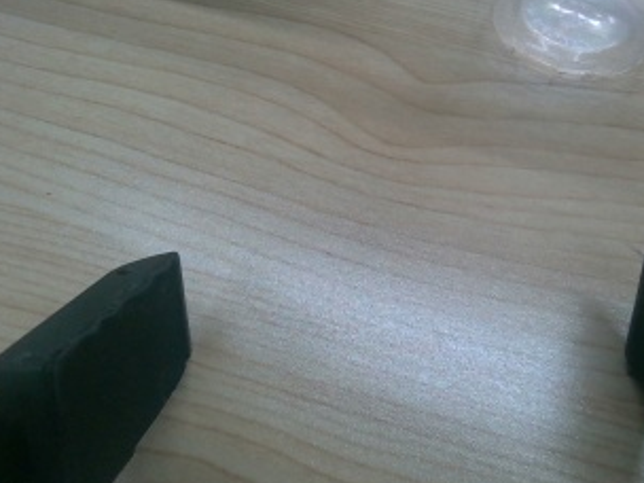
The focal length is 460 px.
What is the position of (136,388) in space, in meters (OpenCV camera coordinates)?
(-0.027, 0.022, 0.071)

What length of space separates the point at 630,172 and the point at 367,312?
0.08 m

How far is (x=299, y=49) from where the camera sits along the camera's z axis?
14.0 centimetres

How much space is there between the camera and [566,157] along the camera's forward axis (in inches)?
4.50

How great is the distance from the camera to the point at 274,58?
5.48 inches

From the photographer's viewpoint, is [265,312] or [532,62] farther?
[532,62]

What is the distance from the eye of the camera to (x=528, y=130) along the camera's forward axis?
12.0 centimetres

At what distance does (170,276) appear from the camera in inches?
3.16

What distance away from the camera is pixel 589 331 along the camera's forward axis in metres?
0.09

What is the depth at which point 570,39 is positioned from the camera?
13.2cm

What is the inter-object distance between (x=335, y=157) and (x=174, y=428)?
7.3cm

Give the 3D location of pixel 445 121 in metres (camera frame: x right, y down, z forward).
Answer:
(0.034, -0.033, 0.123)

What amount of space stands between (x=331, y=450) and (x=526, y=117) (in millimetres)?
98

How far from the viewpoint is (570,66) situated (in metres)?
0.13

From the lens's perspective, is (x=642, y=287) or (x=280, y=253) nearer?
(x=642, y=287)

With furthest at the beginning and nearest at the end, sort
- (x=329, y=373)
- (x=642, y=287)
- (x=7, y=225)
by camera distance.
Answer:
(x=7, y=225)
(x=329, y=373)
(x=642, y=287)

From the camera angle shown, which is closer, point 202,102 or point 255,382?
point 255,382

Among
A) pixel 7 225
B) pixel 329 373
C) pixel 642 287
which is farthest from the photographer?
pixel 7 225

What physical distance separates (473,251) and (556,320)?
0.02m

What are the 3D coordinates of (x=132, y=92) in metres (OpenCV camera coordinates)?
(-0.054, -0.043, 0.138)

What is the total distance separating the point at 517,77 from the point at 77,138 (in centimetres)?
12.4

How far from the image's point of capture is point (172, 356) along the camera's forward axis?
0.266ft

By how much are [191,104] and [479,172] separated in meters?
0.08
